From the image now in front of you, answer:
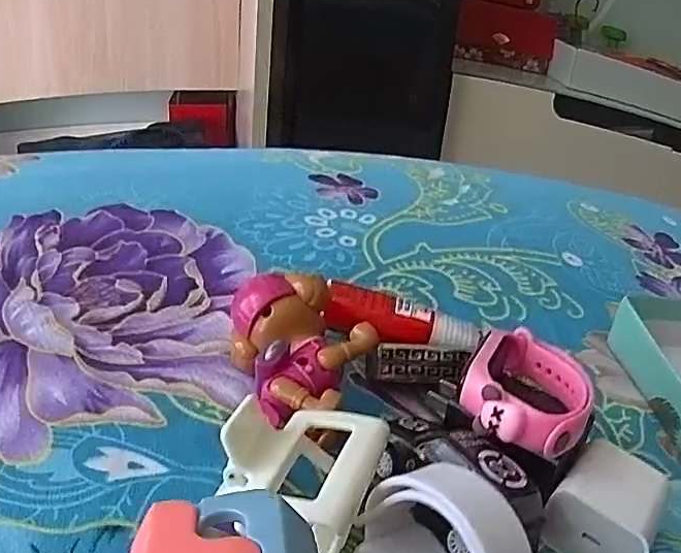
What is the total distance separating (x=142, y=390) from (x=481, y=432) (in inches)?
5.26

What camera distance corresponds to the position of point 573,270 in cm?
39.7

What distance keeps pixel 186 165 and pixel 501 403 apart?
1.030 ft

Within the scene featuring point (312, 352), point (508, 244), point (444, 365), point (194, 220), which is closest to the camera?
point (312, 352)

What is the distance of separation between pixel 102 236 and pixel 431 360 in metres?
0.20

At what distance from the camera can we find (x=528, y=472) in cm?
21.2

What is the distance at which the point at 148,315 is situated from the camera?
0.29 meters

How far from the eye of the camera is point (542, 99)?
1.41 m

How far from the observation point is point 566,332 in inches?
13.29

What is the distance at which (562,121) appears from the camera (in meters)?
1.45

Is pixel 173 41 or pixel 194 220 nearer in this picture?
pixel 194 220

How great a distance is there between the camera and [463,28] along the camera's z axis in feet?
4.87

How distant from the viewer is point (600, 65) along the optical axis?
4.763ft

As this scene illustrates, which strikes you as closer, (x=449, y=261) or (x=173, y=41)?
(x=449, y=261)

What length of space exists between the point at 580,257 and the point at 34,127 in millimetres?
1538

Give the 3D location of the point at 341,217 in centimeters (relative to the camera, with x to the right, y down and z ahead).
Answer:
(0.1, -3.7, 39.6)

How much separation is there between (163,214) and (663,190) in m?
1.58

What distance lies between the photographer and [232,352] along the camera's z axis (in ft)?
0.86

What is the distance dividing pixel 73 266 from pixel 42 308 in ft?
0.14

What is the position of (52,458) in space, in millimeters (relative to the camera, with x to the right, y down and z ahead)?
(-104, 63, 204)

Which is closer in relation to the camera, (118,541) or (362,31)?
(118,541)

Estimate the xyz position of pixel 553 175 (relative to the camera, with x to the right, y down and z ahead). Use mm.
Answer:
(531, -271, 1518)

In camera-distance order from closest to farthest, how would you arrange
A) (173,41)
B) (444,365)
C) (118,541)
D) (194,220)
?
(118,541), (444,365), (194,220), (173,41)
